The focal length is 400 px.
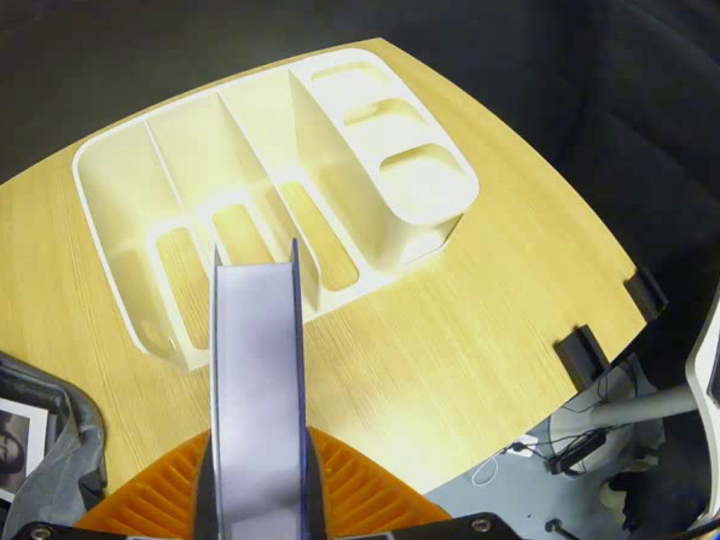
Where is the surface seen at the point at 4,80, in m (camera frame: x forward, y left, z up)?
(0.315, 0.480, 0.336)

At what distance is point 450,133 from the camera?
57.2cm

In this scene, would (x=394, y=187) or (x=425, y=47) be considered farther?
(x=425, y=47)

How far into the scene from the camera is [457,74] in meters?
0.880

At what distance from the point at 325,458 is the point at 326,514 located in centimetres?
3.8

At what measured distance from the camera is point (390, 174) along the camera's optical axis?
1.127 feet

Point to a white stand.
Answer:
[657, 406]

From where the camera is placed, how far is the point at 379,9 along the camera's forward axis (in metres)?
0.602

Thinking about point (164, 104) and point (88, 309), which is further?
point (164, 104)

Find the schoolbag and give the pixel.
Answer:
(48, 470)

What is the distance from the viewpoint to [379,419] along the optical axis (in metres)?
0.373

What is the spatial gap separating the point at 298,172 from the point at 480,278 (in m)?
0.273

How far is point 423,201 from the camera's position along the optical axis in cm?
33.6

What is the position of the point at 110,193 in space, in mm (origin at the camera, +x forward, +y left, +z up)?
(342, 259, 97)

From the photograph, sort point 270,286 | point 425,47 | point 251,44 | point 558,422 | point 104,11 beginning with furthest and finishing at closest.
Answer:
1. point 558,422
2. point 425,47
3. point 251,44
4. point 104,11
5. point 270,286

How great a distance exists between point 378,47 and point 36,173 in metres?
0.729

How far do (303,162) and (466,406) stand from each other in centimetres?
37.6

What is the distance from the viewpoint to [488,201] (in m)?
0.512

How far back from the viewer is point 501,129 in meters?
0.589

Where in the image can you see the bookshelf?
(259, 189)
